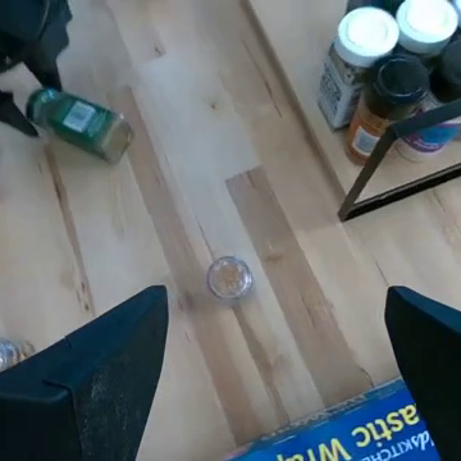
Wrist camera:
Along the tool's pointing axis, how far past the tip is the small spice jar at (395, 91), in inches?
Roughly 8.6 in.
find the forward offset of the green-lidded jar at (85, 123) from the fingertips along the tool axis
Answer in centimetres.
Roughly 34.1 cm.
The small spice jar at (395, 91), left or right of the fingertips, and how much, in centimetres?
10.1 cm right.
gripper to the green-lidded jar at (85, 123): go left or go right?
Left.
